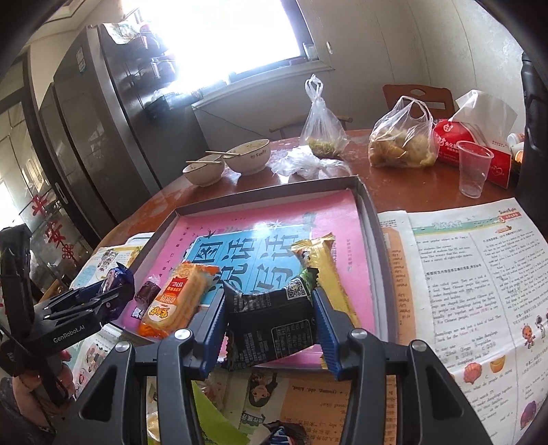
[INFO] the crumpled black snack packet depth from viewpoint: 10 cm
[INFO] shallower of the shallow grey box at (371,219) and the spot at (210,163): the shallow grey box at (371,219)
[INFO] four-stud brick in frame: no
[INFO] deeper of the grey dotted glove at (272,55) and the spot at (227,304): grey dotted glove not found
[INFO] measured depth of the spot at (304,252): 17 cm
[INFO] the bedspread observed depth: not found
